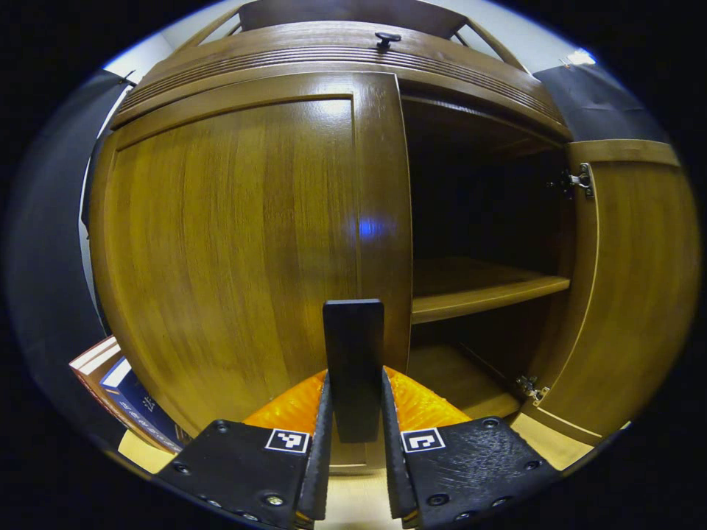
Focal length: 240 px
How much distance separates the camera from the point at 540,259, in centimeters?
27 centimeters

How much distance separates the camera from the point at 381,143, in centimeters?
13 centimeters

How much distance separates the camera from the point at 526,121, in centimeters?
16 centimeters

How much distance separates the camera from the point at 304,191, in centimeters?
13 centimeters

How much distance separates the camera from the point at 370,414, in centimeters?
12 centimeters

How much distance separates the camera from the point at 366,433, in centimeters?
13 centimeters

